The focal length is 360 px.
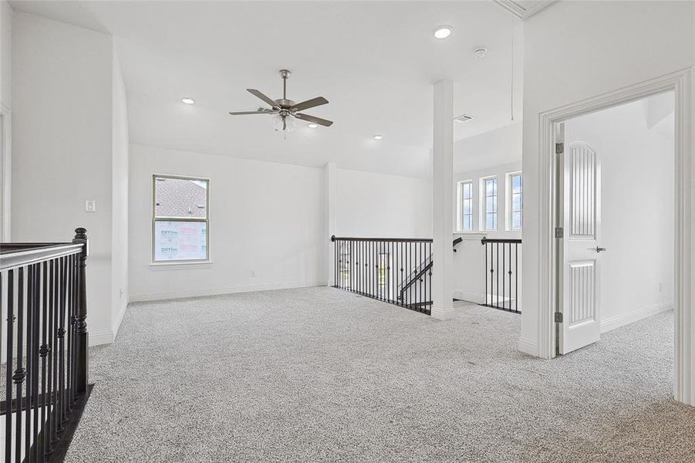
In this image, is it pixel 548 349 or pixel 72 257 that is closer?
pixel 72 257

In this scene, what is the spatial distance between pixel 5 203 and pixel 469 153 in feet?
22.0

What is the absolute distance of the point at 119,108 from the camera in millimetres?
3867

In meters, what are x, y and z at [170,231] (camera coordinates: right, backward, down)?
(-2.83, -5.80, 0.01)

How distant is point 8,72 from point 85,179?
3.15 feet

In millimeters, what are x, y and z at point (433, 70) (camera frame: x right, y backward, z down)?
(919, -3900, -1727)

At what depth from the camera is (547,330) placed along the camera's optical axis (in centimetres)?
283

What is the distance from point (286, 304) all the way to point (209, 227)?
1996mm

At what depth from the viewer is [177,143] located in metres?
5.61

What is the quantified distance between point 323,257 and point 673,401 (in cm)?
554

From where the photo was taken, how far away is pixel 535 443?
173cm

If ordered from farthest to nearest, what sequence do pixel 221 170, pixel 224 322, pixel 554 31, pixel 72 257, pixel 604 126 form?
pixel 221 170
pixel 224 322
pixel 604 126
pixel 554 31
pixel 72 257

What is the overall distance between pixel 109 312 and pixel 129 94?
2801 mm

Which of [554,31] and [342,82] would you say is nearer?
[554,31]

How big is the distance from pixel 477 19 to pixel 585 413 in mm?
2951

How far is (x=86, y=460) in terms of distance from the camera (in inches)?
63.7

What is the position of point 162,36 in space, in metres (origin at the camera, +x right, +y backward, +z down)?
(-1.67, -3.27, -1.75)

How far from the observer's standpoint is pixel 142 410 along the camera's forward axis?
2043mm

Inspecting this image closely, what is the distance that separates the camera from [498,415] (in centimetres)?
198

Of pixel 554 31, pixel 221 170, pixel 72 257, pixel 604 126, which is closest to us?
pixel 72 257

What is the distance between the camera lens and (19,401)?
1.27m

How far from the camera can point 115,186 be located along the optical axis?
139 inches

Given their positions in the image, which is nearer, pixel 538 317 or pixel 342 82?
pixel 538 317
